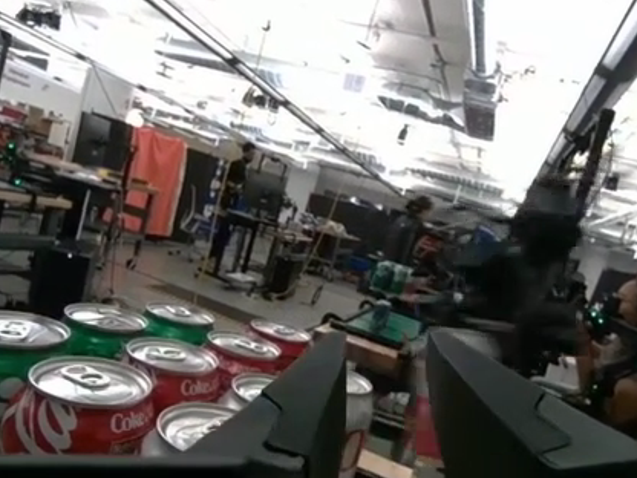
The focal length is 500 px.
The TCP must translate sideways to align with the red-and-white can at [245, 354], by 7.9 cm left.
Measured against the claw, the silver can at [187, 420] lies left.
Relative to the jaws and in their own frame, the red-and-silver can at [78, 412] is 12.4 cm left, 7.4 cm down and 7.9 cm forward.
The approach-axis offset between the TCP and the silver can at [187, 420] is 8.7 cm.
The red-and-white can at [245, 354] sits 33.9 cm from the camera.
For the arm to point straight at the silver can at [187, 420], its up/down shift in the gripper's own frame is 8.3 cm down.
